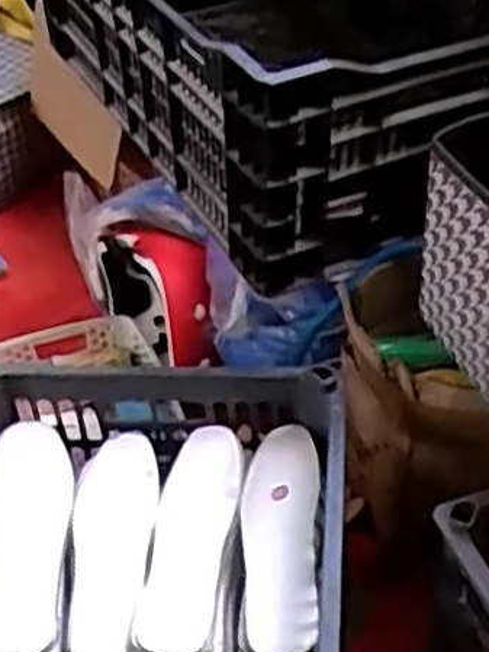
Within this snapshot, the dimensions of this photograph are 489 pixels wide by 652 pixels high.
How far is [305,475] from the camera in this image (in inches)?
32.49

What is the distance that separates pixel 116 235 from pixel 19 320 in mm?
338

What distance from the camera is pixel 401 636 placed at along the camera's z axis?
2.729ft

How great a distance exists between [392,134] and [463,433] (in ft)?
0.911

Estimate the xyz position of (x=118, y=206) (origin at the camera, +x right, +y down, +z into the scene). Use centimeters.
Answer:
(-15.7, -14.8, 123.8)

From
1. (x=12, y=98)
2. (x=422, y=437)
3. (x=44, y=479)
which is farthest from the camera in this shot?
(x=12, y=98)

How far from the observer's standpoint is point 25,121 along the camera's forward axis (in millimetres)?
1619

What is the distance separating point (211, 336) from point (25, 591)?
35.5 cm

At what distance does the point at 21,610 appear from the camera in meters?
0.911

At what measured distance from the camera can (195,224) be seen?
4.007 feet

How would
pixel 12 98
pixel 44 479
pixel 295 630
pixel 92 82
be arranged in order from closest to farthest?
pixel 295 630 < pixel 44 479 < pixel 92 82 < pixel 12 98

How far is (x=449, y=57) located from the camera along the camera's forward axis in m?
0.864

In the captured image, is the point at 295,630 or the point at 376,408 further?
the point at 376,408

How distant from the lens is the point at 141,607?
29.43 inches

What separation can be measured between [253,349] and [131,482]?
26.7 cm

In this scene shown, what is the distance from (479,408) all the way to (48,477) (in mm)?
407

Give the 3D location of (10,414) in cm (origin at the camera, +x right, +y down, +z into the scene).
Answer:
(-21.4, 8.2, 90.8)

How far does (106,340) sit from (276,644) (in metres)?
0.631

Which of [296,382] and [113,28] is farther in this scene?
[113,28]

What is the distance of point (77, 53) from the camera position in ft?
4.007

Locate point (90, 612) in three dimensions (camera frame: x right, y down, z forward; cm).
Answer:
(-11.8, 22.1, 74.9)

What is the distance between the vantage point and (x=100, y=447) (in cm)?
89.1

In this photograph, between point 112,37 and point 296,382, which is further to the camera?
point 112,37
